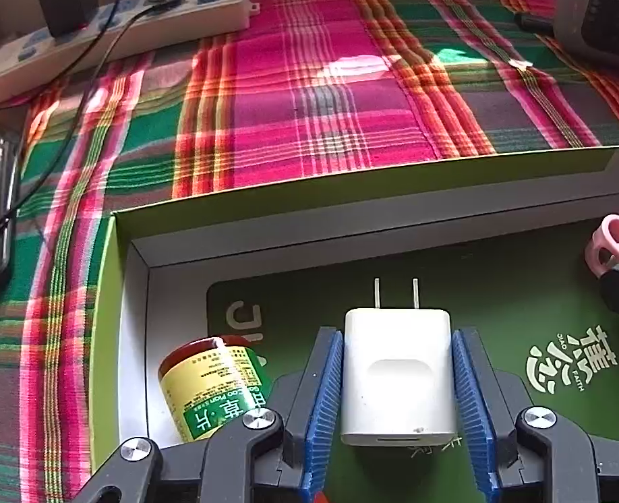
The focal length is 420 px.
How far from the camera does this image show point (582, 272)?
14.4 centimetres

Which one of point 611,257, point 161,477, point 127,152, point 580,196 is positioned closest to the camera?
point 161,477

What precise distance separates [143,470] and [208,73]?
0.760ft

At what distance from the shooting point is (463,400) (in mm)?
93

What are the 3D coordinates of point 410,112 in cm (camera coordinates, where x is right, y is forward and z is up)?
(5.3, 20.8, 7.4)

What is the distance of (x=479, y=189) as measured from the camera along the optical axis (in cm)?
14.6

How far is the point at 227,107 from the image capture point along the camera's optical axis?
21.4 centimetres

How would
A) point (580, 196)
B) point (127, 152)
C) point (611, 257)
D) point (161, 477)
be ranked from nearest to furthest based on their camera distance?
1. point (161, 477)
2. point (611, 257)
3. point (580, 196)
4. point (127, 152)

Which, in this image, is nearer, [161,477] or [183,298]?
[161,477]

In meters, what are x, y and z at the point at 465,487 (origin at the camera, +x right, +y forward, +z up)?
(0.044, 0.107, -0.074)

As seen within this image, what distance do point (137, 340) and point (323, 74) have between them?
0.18 metres

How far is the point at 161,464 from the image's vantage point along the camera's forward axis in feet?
0.24

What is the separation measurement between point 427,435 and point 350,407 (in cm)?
2.2

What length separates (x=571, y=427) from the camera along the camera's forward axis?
66 mm

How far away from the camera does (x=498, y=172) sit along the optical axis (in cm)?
14.1

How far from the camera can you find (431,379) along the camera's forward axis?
10.7cm

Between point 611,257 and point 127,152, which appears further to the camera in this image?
point 127,152

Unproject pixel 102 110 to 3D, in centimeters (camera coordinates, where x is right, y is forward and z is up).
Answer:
(-13.7, 23.3, 8.6)

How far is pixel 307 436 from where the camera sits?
0.255 feet

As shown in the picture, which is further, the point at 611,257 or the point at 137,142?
the point at 137,142

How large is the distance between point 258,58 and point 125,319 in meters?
0.19

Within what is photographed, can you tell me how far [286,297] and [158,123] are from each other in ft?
0.44

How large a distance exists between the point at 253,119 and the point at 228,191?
0.09 m
